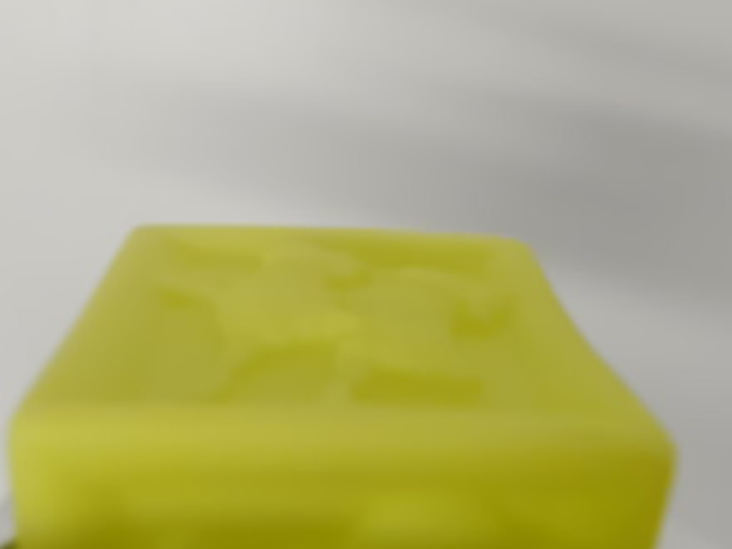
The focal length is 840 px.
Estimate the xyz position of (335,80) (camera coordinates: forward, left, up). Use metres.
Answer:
(0.339, 0.012, 0.079)

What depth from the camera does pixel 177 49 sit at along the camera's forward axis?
334 millimetres

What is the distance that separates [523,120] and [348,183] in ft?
0.25

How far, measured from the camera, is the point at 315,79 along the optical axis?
339mm

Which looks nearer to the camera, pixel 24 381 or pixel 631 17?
pixel 631 17

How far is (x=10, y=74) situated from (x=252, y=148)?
103 millimetres

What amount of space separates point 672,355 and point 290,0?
0.730 feet

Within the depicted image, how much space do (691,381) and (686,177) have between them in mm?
92

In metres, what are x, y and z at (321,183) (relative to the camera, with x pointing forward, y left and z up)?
(0.353, 0.019, 0.038)

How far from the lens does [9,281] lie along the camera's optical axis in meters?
0.37

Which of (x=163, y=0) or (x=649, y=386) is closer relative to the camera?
(x=163, y=0)

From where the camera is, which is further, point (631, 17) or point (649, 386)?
point (649, 386)

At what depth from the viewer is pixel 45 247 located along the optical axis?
0.36 m

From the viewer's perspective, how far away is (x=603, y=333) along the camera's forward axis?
1.223 ft

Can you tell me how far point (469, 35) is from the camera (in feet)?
1.09

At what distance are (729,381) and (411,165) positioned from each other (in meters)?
0.17

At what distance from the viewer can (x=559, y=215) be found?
1.169 ft

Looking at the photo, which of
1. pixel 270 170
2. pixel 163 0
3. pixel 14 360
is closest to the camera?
pixel 163 0

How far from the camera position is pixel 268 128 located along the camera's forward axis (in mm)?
345

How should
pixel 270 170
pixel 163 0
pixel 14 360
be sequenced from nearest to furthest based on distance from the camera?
pixel 163 0, pixel 270 170, pixel 14 360

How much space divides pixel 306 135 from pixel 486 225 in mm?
85

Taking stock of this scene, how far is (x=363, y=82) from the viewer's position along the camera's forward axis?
1.113 ft

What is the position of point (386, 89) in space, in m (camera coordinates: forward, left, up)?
(0.340, -0.008, 0.075)
